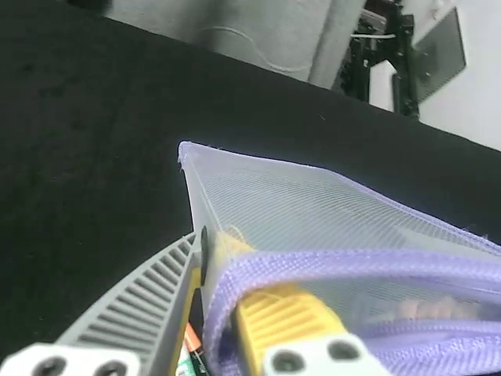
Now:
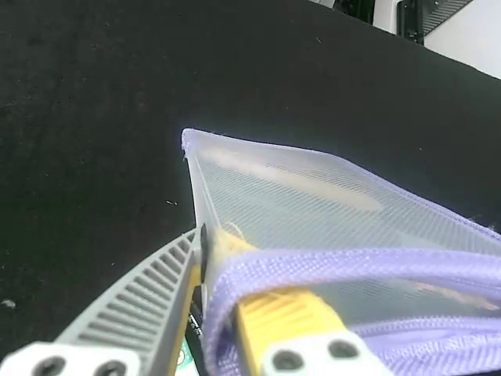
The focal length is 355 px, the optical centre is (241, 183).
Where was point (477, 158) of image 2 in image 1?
[470, 218]
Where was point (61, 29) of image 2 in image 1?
[91, 114]
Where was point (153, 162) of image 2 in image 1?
[169, 229]
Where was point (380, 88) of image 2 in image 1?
[374, 157]
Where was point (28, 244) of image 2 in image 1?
[54, 310]
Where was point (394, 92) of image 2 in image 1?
[386, 159]
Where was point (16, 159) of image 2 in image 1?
[47, 230]
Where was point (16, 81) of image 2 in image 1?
[51, 160]
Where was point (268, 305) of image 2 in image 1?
moved
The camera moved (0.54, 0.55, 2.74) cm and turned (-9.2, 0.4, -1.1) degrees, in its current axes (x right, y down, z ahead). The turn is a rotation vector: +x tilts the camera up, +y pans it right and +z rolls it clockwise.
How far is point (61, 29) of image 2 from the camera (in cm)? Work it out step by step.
Same point in image 1: (91, 114)
Lens distortion: small
Without the rotation = (91, 114) rotated by (9.2, -0.4, 1.1) degrees = (83, 49)
Disparity in x = 83 - 61 = 22 px
Pixels from centre = 83 - 241 = -158 px
Depth = (focal length * move right - pixels from centre * move ahead) / disparity = (355 * 0.54 - (-158) * 2.74) / 22 = (191.7 - (-432.92)) / 22 = 624.62 / 22 = 28.4 cm
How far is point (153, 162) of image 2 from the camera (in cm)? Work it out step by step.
Same point in image 1: (169, 229)
Lens distortion: small
Without the rotation = (169, 229) rotated by (9.2, -0.4, 1.1) degrees = (167, 170)
Disparity in x = 167 - 153 = 14 px
Pixels from centre = 167 - 241 = -74 px
Depth = (focal length * move right - pixels from centre * move ahead) / disparity = (355 * 0.54 - (-74) * 2.74) / 14 = (191.7 - (-202.76)) / 14 = 394.46 / 14 = 28.2 cm
